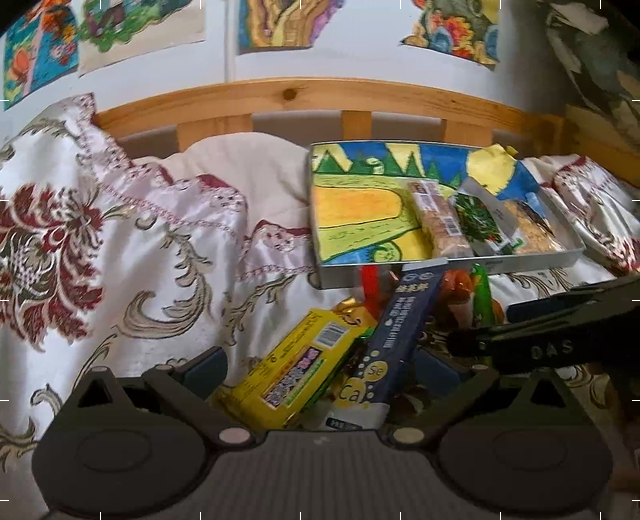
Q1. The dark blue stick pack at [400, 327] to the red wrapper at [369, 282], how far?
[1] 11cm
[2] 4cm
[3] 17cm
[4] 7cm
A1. [4]

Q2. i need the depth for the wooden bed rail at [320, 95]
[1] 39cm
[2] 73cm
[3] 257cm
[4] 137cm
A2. [1]

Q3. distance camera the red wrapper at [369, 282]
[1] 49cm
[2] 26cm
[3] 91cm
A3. [2]

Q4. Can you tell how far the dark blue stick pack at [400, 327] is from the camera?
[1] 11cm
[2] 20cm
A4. [2]

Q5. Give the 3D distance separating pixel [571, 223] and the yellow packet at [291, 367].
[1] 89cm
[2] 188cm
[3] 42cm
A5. [3]

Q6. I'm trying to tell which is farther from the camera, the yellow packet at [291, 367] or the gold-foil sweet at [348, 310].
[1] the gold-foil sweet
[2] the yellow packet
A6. [1]

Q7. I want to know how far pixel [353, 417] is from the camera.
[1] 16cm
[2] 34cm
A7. [1]

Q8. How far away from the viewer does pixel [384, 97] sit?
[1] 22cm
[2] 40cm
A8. [2]

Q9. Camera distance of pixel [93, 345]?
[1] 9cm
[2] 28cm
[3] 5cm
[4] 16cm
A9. [4]

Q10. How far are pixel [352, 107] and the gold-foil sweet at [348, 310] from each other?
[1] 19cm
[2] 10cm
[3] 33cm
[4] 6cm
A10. [3]

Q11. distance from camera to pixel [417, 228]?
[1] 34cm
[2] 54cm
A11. [1]

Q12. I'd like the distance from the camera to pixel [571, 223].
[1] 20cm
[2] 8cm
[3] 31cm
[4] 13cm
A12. [3]

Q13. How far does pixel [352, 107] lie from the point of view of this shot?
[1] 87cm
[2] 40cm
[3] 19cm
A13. [2]

